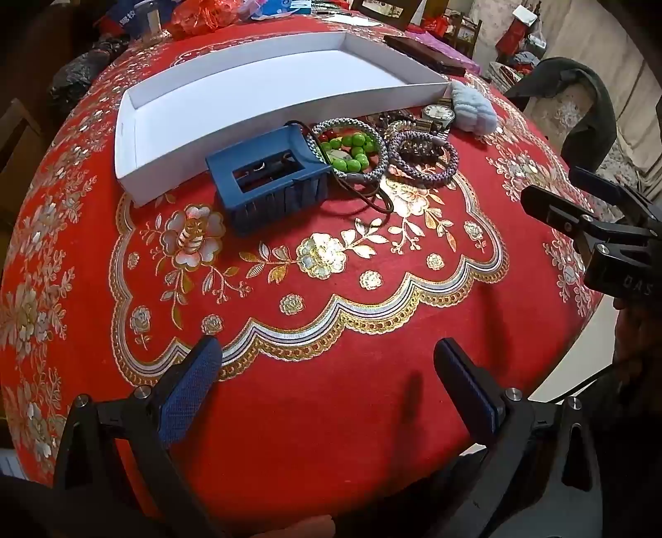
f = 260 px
Camera distance of the surface at (330, 66)? (in centimetres) A rough figure will do. 25 centimeters
Camera distance of the surface at (460, 462)? (in centimetres) A rough figure will do. 10 centimeters
Camera distance of the surface at (275, 127)? (in centimetres) A rough figure will do. 16 centimeters
Camera distance of the surface at (253, 368)? (in centimetres) A rough figure will do. 12 centimeters
Camera distance of the surface at (423, 194)? (in centimetres) A rough figure will do. 17 centimeters
Camera distance of the surface at (366, 103)? (in centimetres) A rough figure will do. 19 centimeters
What's the camera's distance to the surface at (318, 402)? (in centimetres) A rough figure will do. 11 centimeters
